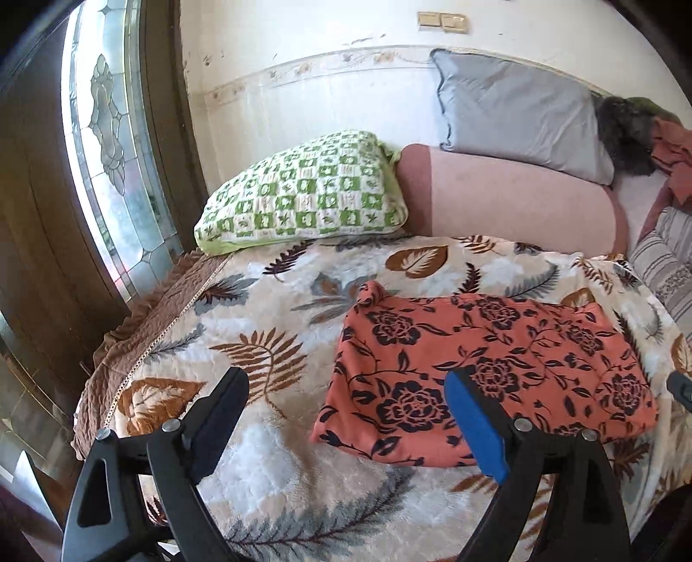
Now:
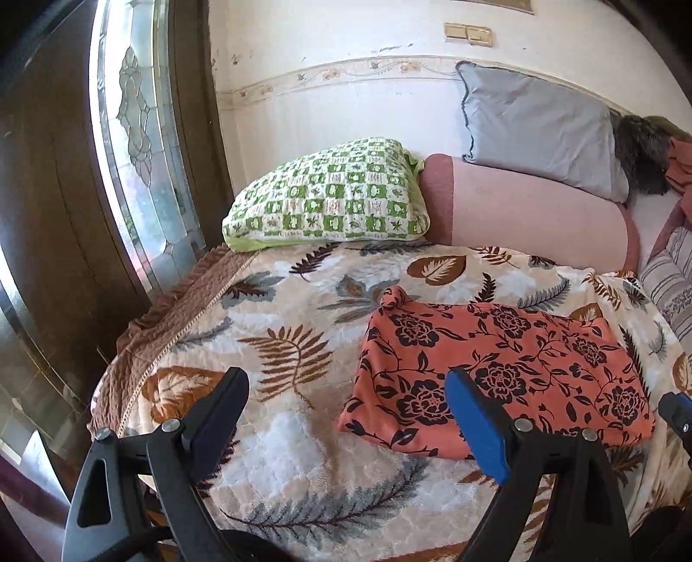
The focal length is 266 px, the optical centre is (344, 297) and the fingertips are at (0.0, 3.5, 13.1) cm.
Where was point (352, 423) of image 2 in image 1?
[326, 434]
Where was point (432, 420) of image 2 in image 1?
[416, 426]
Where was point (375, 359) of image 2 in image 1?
[350, 362]
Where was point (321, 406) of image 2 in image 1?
[295, 415]
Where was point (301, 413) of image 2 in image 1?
[273, 423]
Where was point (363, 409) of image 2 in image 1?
[337, 418]
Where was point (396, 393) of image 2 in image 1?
[375, 398]
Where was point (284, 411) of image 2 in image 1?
[256, 422]
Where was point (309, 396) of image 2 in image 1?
[282, 405]
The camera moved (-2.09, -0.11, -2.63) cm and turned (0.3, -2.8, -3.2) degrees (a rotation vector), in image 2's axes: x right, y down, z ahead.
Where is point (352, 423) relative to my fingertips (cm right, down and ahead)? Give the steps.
Same point in image 1: (326, 434)
Lens distortion: too large to triangulate
Estimated depth ≈ 25.0 cm
Right of the camera ≈ 0.8 cm
Down from the camera ≈ 12.9 cm
From the fingertips = (right, down, depth) - fingertips = (0.8, 12.9, 25.0) - (0.0, 3.5, 13.1) = (0.8, 9.4, 11.9) cm
Between the fingers? no
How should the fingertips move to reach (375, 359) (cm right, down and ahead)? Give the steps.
Same point in image 1: (350, 362)
Lens distortion: small
Corrected for the turn = (350, 362) rotated by (-0.3, 2.8, 3.2) degrees = (359, 364)
Shift in x = 359 - 375 = -16 px
Pixels from centre = 359 - 344 = 15 px
Depth = (focal length × move right - pixels from centre × move ahead) / shift = (266 × (-2.09) - 15 × (-2.63)) / (-16) = (-555.94 - (-39.45)) / (-16) = -516.49 / (-16) = 32.3 cm
Right of the camera ≈ 3.8 cm
Down from the camera ≈ 7.7 cm
From the fingertips = (right, down, depth) - fingertips = (3.8, 7.7, 32.3) - (0.0, 3.5, 13.1) = (3.8, 4.2, 19.2) cm
Between the fingers? no
